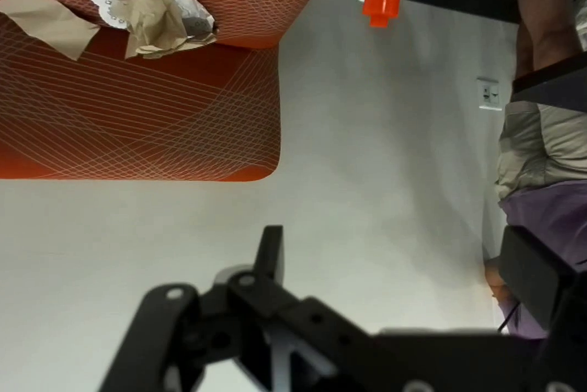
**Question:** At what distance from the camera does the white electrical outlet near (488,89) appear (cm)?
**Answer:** 158.7 cm

